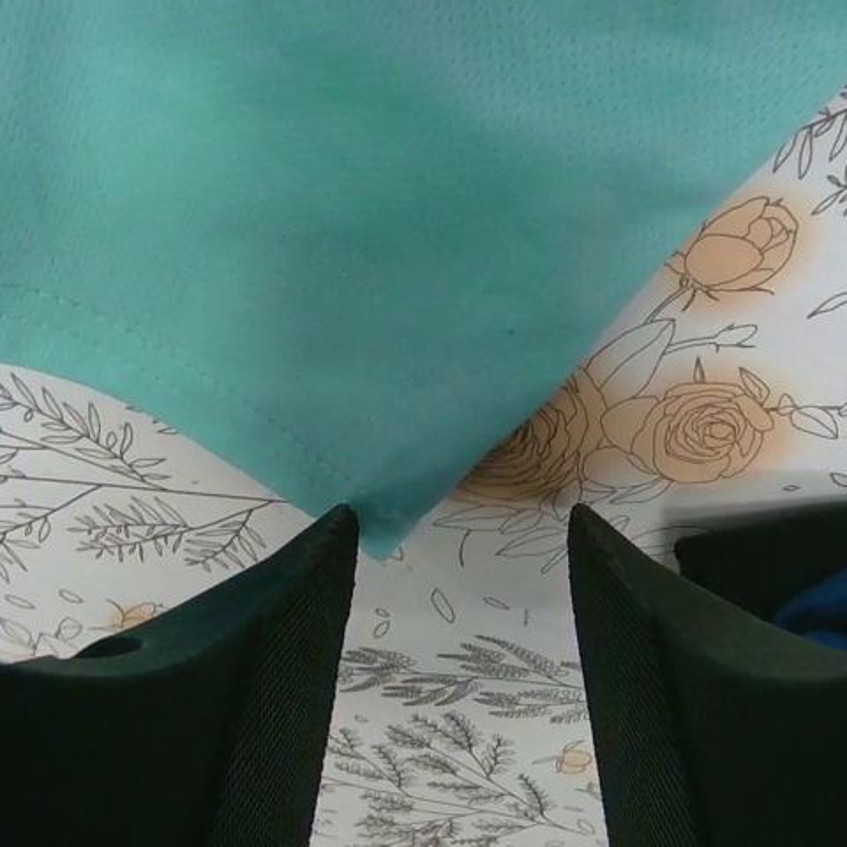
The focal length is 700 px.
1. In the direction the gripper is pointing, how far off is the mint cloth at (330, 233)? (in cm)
approx. 2.2 cm
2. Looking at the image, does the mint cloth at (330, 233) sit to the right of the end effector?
nope
